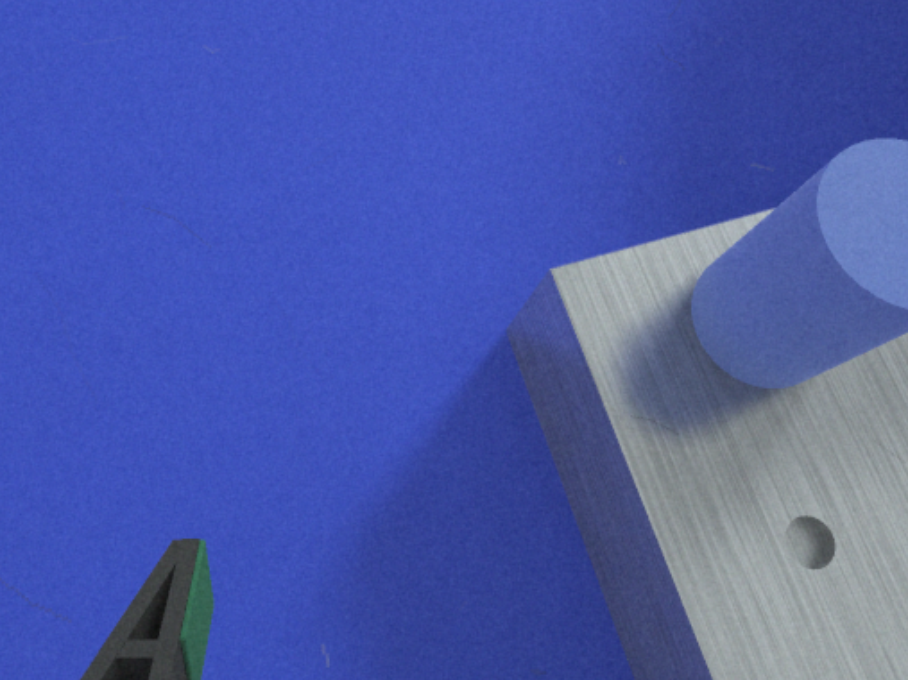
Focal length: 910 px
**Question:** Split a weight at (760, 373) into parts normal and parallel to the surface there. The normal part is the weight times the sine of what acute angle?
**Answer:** 0 degrees.

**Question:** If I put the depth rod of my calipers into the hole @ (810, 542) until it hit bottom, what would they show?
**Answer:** 0.4 cm.

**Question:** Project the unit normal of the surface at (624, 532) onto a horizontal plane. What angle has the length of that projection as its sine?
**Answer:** 90 degrees.

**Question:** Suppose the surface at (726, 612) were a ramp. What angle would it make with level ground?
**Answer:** 0 degrees.

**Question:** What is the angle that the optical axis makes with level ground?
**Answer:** 71 degrees.

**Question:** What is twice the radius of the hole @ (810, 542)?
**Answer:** 1.1 cm.

